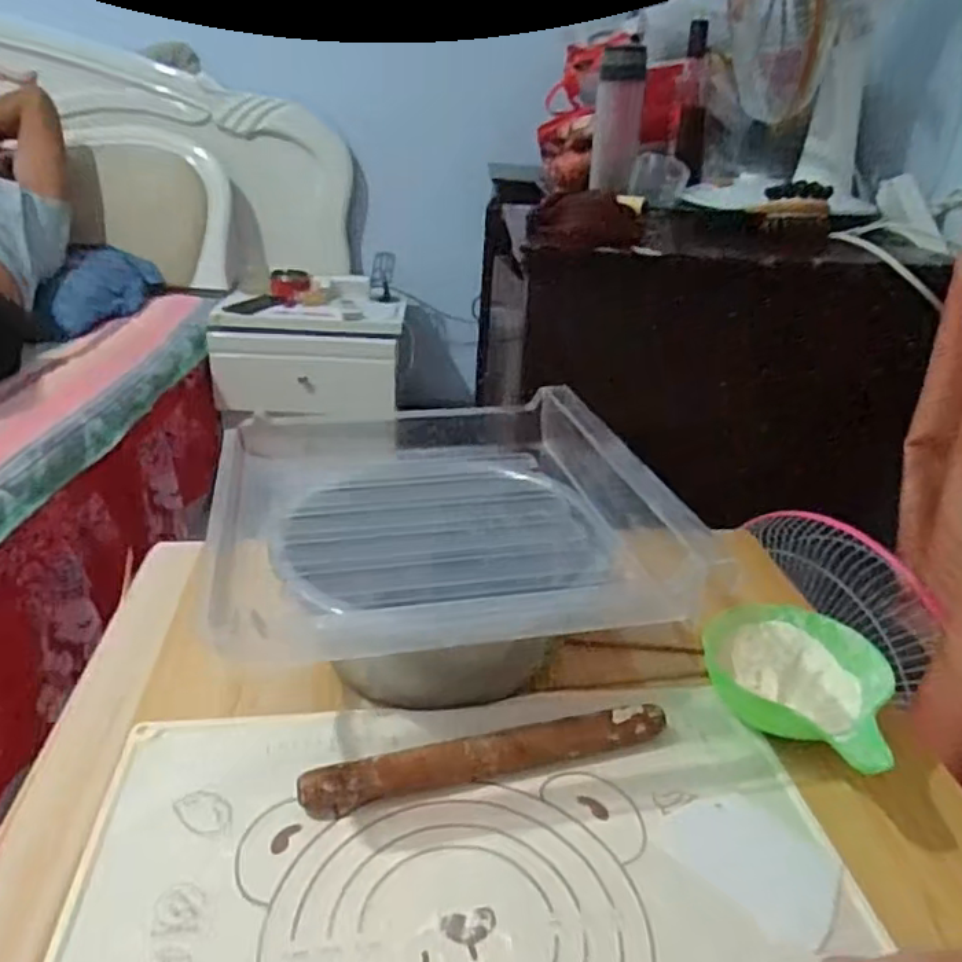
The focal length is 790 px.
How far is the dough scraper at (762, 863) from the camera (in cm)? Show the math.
Opposite edges: (674, 812), (828, 937)
Real size ≈ 13.5 cm
Apparent size = sqrt((828 - 674)^2 + (937 - 812)^2) = 198 px
Depth = focal length * real size / apparent size = 790 * 13.5 / 198 = 53.9 cm
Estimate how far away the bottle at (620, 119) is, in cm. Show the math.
Opposite edges: (624, 44), (610, 194)
Real size ≈ 24.6 cm
Apparent size = sqrt((624 - 610)^2 + (194 - 44)^2) = 151 px
Depth = focal length * real size / apparent size = 790 * 24.6 / 151 = 128.7 cm
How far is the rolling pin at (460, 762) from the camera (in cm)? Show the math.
Opposite edges: (298, 800), (666, 719)
Real size ≈ 28.2 cm
Apparent size = sqrt((666 - 298)^2 + (800 - 719)^2) = 377 px
Depth = focal length * real size / apparent size = 790 * 28.2 / 377 = 59.1 cm
